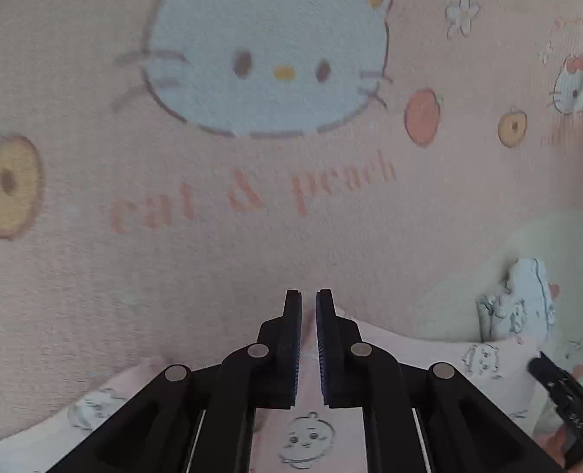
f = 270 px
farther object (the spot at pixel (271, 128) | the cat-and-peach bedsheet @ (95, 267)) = the spot at pixel (271, 128)
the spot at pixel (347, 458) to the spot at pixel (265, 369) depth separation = 1.9 in
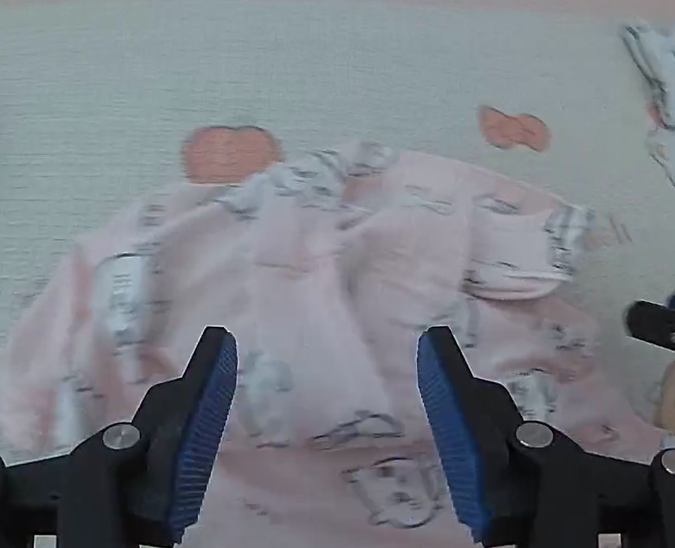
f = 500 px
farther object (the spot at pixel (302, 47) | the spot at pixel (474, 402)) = the spot at pixel (302, 47)
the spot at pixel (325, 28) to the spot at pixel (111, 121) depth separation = 2.3 in
